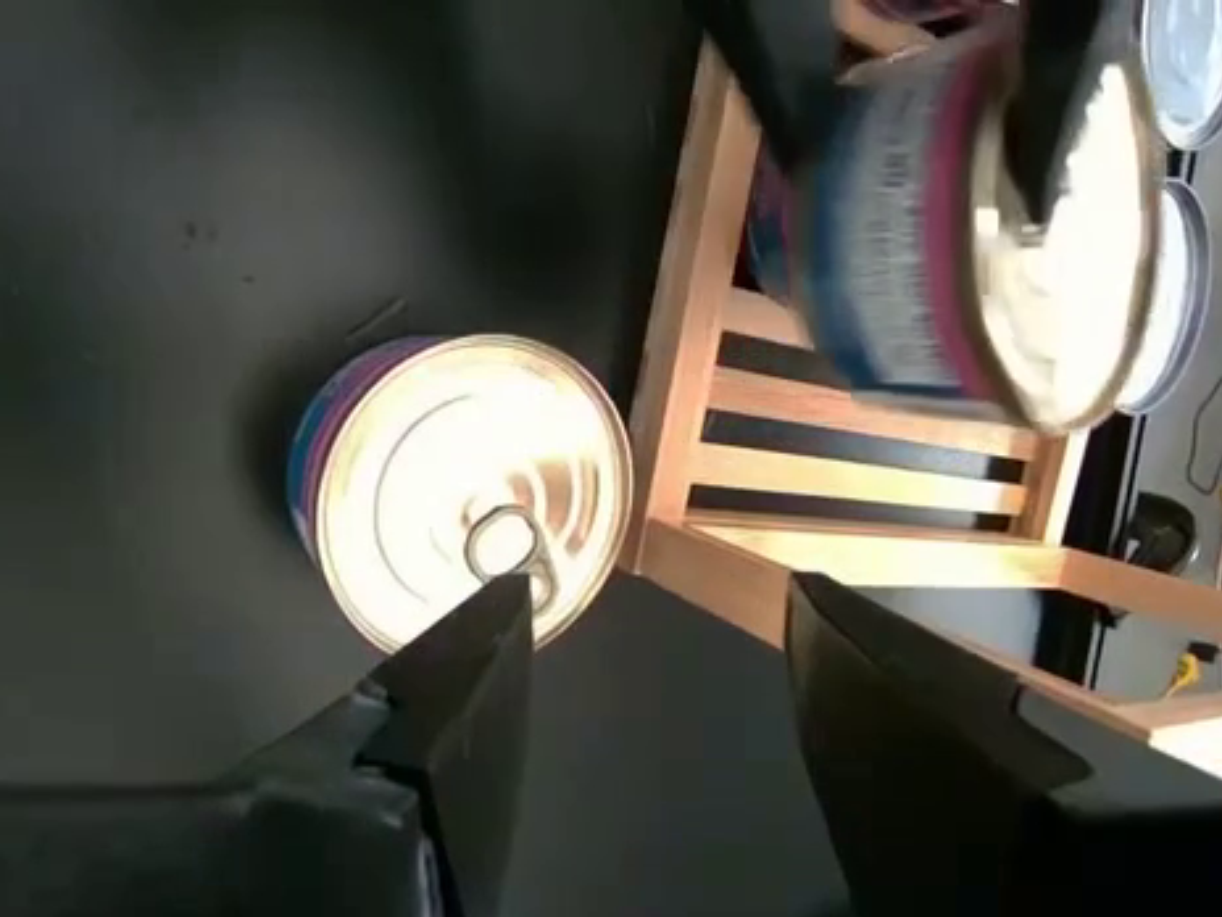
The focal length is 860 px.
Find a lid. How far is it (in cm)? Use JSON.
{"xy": [1183, 241], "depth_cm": 32.2}
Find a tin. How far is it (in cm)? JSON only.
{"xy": [456, 475], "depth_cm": 21.3}
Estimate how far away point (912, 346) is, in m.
0.166
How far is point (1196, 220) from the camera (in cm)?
32.3
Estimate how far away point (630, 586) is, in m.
0.300
